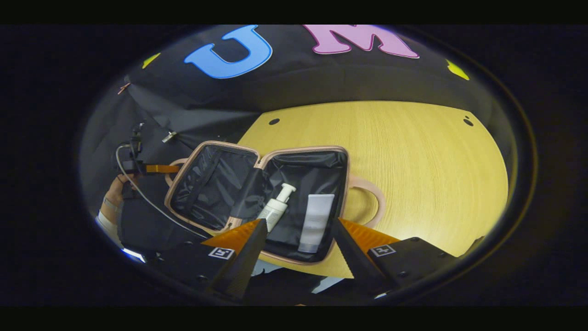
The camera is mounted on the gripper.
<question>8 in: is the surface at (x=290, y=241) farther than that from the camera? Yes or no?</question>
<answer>yes</answer>
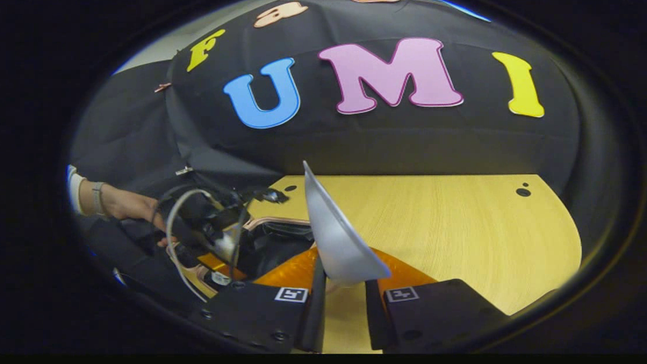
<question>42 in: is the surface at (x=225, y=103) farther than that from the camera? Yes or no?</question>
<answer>no</answer>
